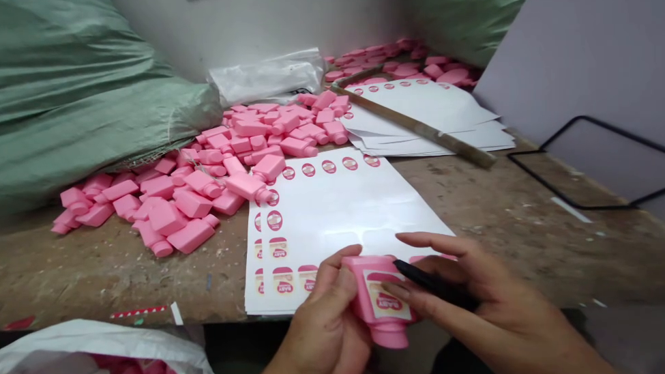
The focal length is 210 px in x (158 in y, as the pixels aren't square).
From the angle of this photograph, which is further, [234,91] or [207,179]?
[234,91]

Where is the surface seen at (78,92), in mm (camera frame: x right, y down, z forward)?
(-600, -307, 340)

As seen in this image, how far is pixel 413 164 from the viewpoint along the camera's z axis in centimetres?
47.2

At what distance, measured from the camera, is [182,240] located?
11.16 inches

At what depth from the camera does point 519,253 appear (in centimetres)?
34.9

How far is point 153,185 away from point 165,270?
251 mm

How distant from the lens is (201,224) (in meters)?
0.312

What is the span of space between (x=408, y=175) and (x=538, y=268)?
0.685 feet

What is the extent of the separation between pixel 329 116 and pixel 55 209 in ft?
2.596

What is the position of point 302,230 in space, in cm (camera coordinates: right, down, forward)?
(-4.6, 8.6, 32.1)

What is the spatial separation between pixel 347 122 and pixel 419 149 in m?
0.191

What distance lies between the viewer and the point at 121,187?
34.8 centimetres

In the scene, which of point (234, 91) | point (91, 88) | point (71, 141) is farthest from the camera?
point (234, 91)

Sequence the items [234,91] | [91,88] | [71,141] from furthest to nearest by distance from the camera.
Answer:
[234,91], [91,88], [71,141]

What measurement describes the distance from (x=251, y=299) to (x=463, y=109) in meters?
0.627

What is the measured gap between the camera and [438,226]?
13.53 inches

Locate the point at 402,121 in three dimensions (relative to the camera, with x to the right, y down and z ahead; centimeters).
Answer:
(14.2, -19.3, 54.6)

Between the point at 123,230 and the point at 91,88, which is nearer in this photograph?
the point at 123,230

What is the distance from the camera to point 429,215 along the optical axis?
35.4 cm

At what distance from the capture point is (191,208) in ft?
1.019

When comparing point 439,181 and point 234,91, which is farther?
point 234,91

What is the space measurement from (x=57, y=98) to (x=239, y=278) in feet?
2.204

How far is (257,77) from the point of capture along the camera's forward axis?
634mm
